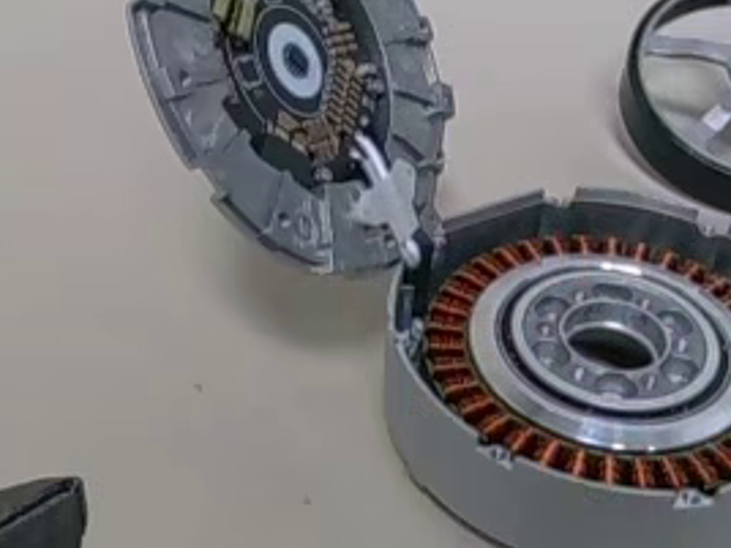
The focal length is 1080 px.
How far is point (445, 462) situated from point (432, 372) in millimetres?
17

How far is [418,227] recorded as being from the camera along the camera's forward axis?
0.207 m

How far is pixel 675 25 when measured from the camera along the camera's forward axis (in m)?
0.319

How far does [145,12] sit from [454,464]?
8.9cm

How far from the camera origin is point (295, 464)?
0.201 m

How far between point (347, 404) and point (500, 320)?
3.6cm

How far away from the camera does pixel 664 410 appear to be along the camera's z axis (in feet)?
0.612

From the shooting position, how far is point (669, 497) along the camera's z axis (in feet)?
0.567

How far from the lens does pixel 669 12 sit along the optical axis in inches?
11.53

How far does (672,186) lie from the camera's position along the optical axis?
10.88 inches

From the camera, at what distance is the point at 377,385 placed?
21.9cm

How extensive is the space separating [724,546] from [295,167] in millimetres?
100

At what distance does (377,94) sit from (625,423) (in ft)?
0.260

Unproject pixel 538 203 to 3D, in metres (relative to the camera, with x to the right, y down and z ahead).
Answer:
(0.035, -0.014, 0.225)

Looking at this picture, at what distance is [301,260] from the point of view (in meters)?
0.182

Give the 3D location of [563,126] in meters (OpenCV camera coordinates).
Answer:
(0.052, -0.038, 0.291)

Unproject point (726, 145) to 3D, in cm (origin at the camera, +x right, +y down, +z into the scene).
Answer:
(9.2, -3.2, 28.3)
